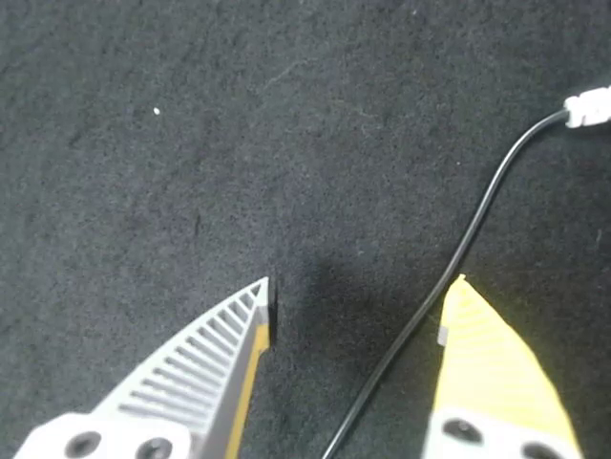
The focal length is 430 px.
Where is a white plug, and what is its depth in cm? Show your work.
Pixel: (592, 106)
Endpoints: (585, 91), (592, 126)
Size in pixels = √((592 − 585)² + (126 − 91)²) = 36 px
Actual size ≈ 1.1 cm
Distance from the camera = focal length × actual size ÷ size in pixels = 430 × 1.1 ÷ 36 = 13.1 cm
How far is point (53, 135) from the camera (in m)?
0.151
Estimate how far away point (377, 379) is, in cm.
14.0
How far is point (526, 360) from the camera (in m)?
0.097
